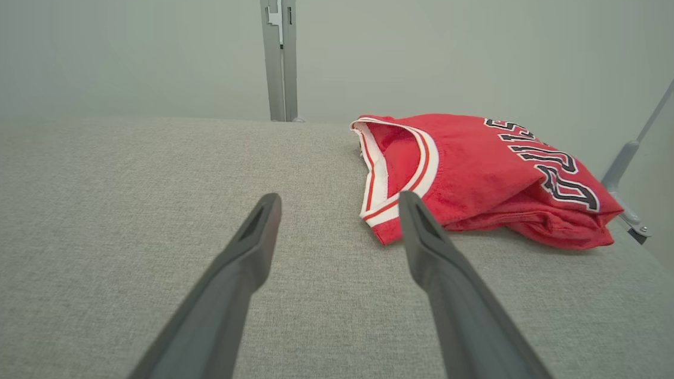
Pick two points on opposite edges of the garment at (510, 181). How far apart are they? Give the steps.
Actual size ≈ 20.3 cm
Endpoints: (366, 178), (600, 184)
Apparent size = √((600 − 366)² + (184 − 178)²) = 234 px
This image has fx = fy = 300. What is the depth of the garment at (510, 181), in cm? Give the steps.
Distance = focal length × actual size ÷ apparent size = 300 × 20.3 ÷ 234 = 26.0 cm
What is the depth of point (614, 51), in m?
0.688
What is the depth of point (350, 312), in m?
0.203
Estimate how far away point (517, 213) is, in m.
0.246
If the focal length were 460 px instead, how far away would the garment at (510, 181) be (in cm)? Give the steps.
Distance = focal length × actual size ÷ apparent size = 460 × 20.3 ÷ 234 = 39.9 cm
